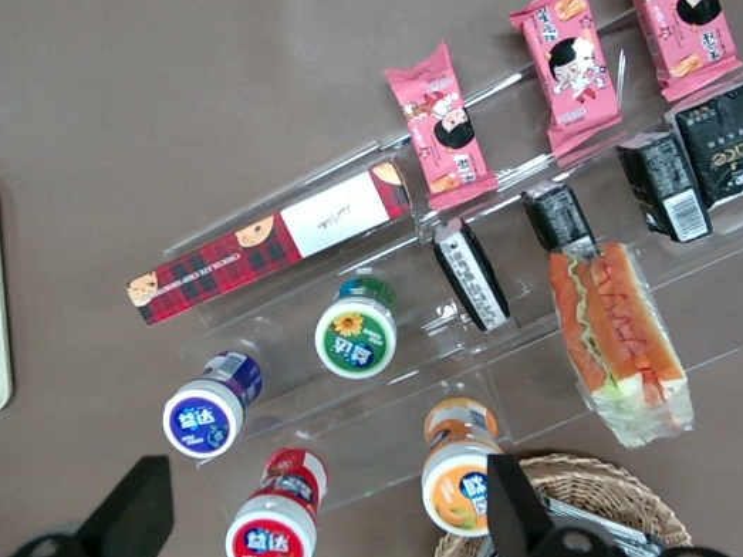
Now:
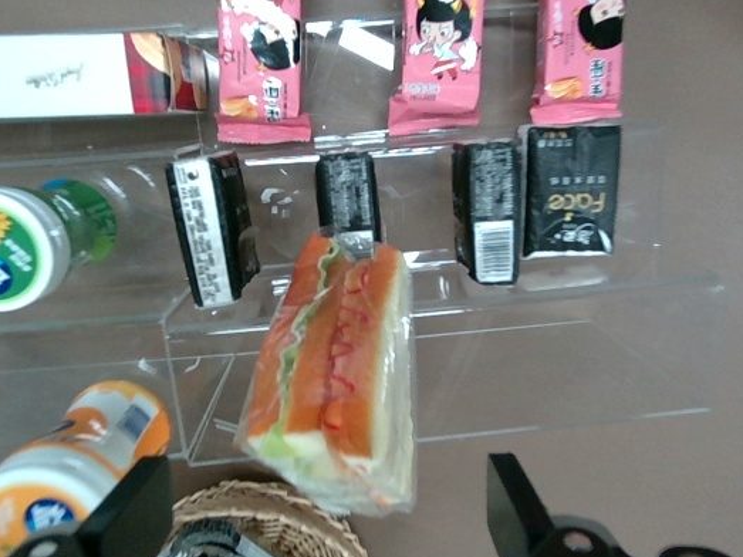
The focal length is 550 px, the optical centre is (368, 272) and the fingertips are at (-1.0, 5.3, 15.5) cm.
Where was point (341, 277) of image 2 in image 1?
[589, 276]
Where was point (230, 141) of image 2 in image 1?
[442, 209]
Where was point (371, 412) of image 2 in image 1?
[666, 350]
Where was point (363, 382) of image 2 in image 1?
[650, 335]
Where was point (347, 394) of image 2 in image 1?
[643, 346]
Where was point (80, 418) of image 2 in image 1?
[451, 425]
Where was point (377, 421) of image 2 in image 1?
[672, 354]
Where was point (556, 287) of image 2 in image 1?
out of view
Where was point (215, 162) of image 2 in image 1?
[464, 231]
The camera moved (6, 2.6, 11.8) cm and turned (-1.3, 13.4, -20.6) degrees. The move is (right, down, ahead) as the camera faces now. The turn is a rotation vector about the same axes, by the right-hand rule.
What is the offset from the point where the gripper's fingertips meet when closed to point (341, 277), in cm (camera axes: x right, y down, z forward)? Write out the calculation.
In image 1: (589, 276)
Lens distortion: small
Corrected for the turn = (589, 276) rotated by (1.3, -13.4, 20.6) degrees = (440, 315)
Disparity in x = 440 - 341 = 99 px
Pixels from centre = 440 - 368 = 72 px
Depth = (focal length * move right - pixels from centre * move ahead) / disparity = (550 * 6 - 72 * 11.8) / 99 = (3300 - 849.6) / 99 = 2450.4 / 99 = 24.8 cm
Right of the camera = (x - centre x) * depth / focal length = (341 - 368) * 24.8 / 550 = -1.2 cm
Down from the camera = (y - centre y) * depth / focal length = (277 - 272) * 24.8 / 550 = 0.2 cm
Offset = (right, down, depth) - fingertips = (-1.2, 0.2, 24.8) - (-1.0, 5.3, 15.5) = (-0.2, -5.1, 9.3) cm
Would the fingertips close on that exact spot? no
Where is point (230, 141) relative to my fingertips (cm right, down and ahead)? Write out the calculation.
In image 1: (442, 209)
Lens distortion: small
Corrected for the turn = (442, 209) rotated by (1.3, -13.4, 20.6) degrees = (335, 204)
Disparity in x = 335 - 230 = 105 px
Pixels from centre = 335 - 368 = -33 px
Depth = (focal length * move right - pixels from centre * move ahead) / disparity = (550 * 6 - (-33) * 11.8) / 105 = (3300 - (-389.4)) / 105 = 3689.4 / 105 = 35.1 cm
Right of the camera = (x - centre x) * depth / focal length = (230 - 368) * 35.1 / 550 = -8.8 cm
Down from the camera = (y - centre y) * depth / focal length = (141 - 272) * 35.1 / 550 = -8.4 cm
Offset = (right, down, depth) - fingertips = (-8.8, -8.4, 35.1) - (-1.0, 5.3, 15.5) = (-7.8, -13.7, 19.6) cm
Would the fingertips close on that exact spot? no
